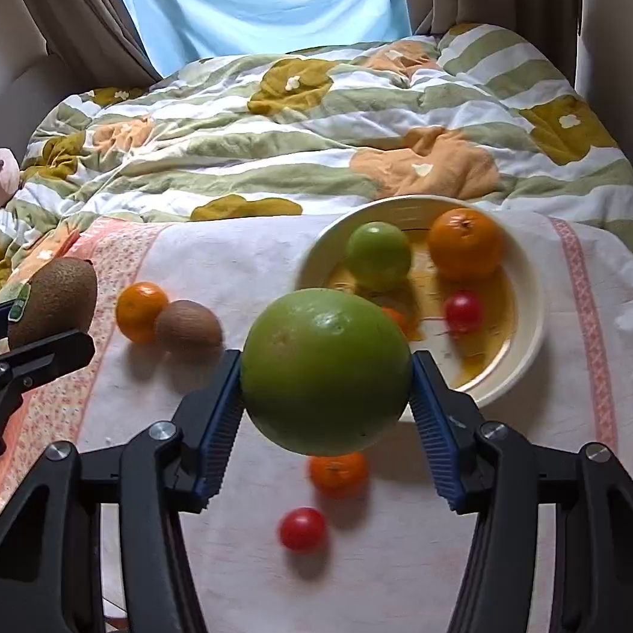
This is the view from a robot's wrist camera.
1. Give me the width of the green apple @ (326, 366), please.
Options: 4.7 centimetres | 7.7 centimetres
4.7 centimetres
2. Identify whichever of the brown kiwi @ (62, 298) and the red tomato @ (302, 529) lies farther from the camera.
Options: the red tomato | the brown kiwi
the red tomato
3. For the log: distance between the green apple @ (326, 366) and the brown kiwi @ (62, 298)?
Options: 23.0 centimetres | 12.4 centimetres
12.4 centimetres
